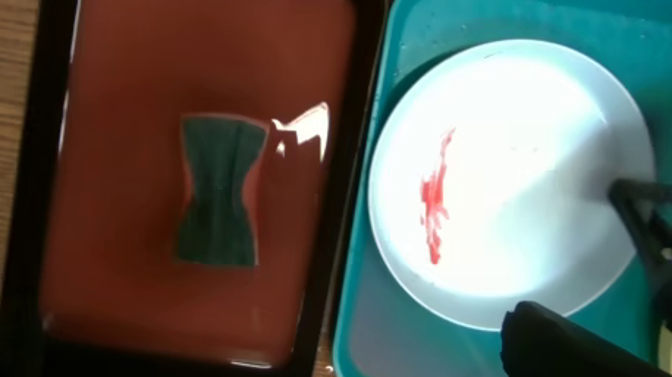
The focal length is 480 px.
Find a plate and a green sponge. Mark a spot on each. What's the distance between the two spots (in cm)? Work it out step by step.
Plate: pixel (515, 132), depth ≈ 31.4 cm
Green sponge: pixel (222, 138), depth ≈ 27.8 cm
Offset in the image plane ≈ 19.0 cm
Depth offset = 31.4 − 27.8 = 3.6 cm
Total distance = √(offset in the image plane² + depth offset²) = √(19.0² + 3.6²) = 19.3 cm
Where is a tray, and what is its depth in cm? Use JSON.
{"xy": [417, 364], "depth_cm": 33.2}
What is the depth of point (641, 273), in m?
0.332
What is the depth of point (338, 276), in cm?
31.6
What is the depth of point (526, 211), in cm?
32.0
